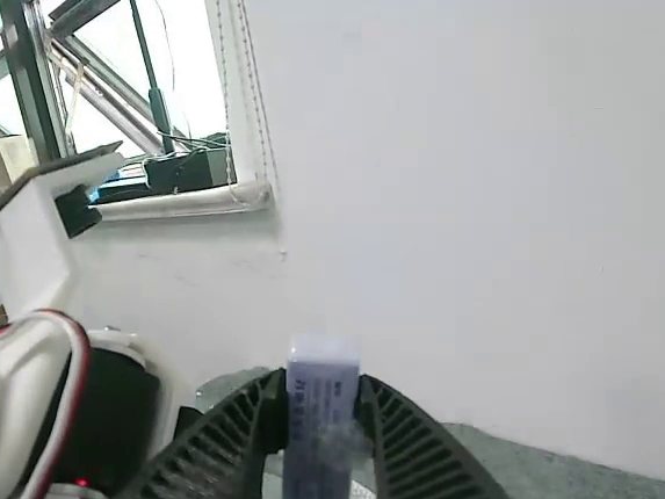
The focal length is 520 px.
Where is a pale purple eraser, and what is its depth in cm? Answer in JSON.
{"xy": [318, 465], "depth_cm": 12.9}
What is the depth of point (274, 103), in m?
0.603
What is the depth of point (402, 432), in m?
0.105
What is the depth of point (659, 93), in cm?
37.0
